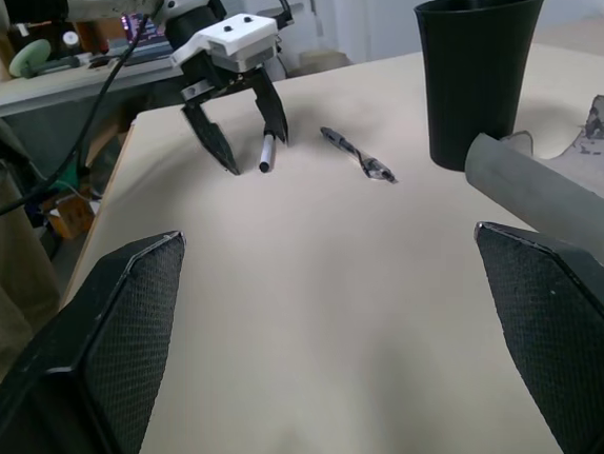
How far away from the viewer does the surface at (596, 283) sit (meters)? 0.067
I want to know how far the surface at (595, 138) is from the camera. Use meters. 0.296
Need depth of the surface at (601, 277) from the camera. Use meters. 0.068
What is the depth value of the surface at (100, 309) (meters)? 0.062
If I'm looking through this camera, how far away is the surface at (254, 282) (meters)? 0.238
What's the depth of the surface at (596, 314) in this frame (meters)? 0.063
